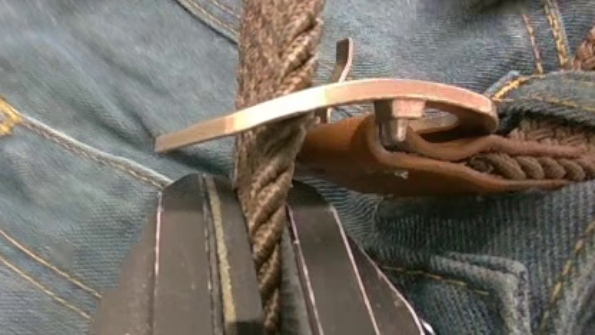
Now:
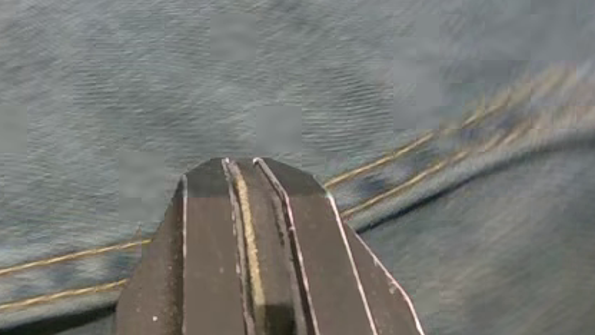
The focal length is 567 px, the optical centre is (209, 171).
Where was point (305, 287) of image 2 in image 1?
on the gripper
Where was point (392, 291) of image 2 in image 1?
on the gripper
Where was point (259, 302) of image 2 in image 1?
on the gripper
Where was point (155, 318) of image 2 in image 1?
on the gripper
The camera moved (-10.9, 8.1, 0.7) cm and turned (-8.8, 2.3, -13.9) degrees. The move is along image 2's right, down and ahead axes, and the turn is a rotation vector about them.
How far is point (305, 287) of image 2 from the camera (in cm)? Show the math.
Match in image 1: it moves with the camera, so can't triangulate
Depth by eye ≈ 6.0 cm
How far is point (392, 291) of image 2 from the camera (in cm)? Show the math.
Match in image 1: it moves with the camera, so can't triangulate
Depth by eye ≈ 6.2 cm
